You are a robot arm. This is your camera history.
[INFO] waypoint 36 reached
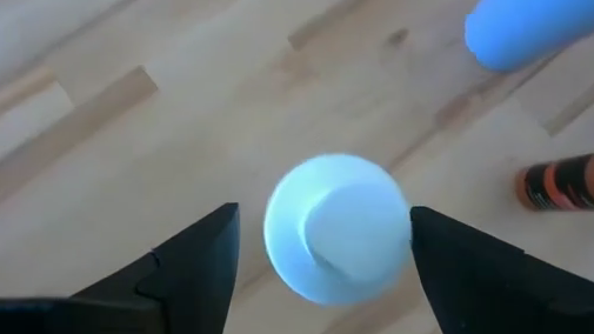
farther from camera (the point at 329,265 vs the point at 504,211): point at 504,211
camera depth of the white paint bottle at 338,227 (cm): 9.8
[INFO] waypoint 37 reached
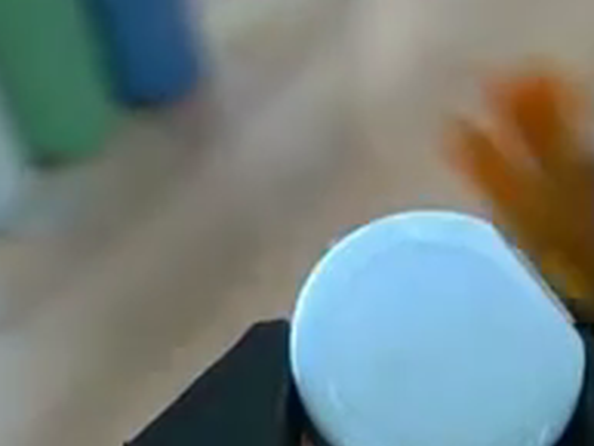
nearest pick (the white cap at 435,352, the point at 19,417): white cap at 435,352
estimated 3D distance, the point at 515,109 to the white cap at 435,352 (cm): 10.1
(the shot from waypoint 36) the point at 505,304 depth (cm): 6.8
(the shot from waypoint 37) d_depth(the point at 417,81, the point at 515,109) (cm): 26.0
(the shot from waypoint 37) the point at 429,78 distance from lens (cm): 44.1
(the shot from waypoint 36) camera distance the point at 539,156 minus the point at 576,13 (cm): 7.8
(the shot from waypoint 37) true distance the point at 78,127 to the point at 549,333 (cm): 35.3
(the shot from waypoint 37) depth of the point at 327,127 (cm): 42.9
